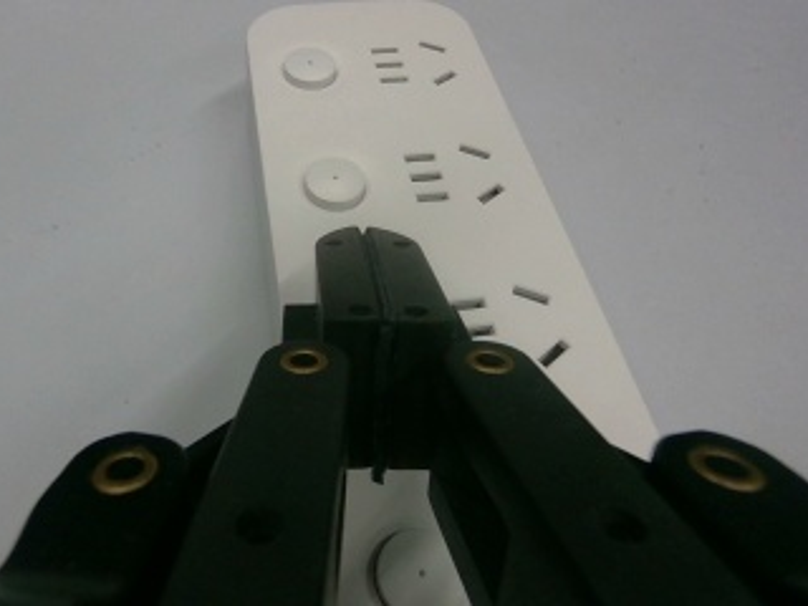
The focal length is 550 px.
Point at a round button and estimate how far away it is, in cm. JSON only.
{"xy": [309, 69], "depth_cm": 15.2}
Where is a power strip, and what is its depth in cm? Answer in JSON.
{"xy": [395, 155], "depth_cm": 14.0}
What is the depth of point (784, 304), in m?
0.157
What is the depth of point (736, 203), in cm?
17.7
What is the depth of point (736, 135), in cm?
19.4
